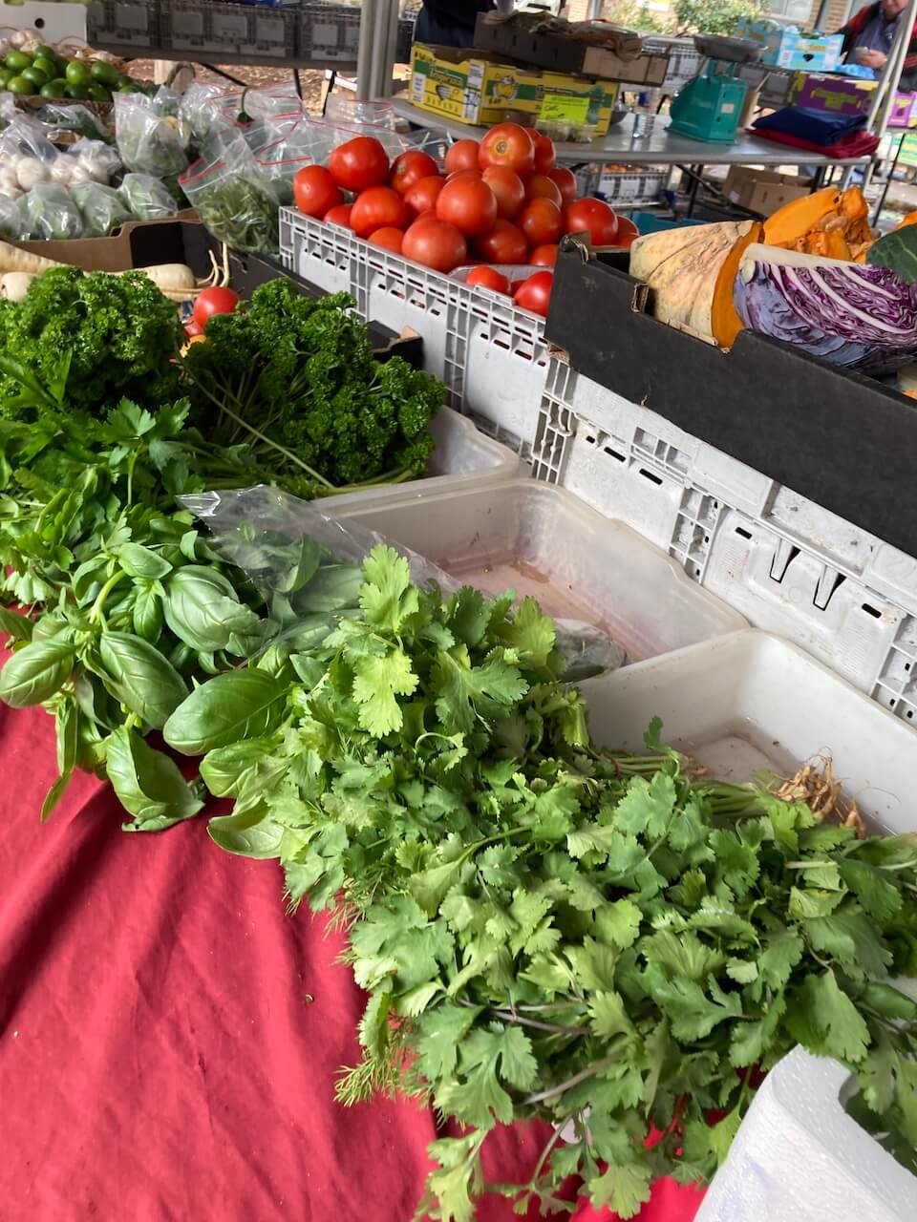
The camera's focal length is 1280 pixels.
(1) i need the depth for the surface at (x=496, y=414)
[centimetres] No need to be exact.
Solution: 135 cm
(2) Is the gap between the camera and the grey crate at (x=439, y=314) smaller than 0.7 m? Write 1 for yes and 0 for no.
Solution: 0
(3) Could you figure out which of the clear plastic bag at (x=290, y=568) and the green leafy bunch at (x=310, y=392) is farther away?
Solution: the green leafy bunch
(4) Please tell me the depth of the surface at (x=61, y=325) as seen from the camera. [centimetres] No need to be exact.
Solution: 104 cm
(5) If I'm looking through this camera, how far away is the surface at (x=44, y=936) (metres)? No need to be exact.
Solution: 0.92 m
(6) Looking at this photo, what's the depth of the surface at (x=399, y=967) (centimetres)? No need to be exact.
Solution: 78 cm
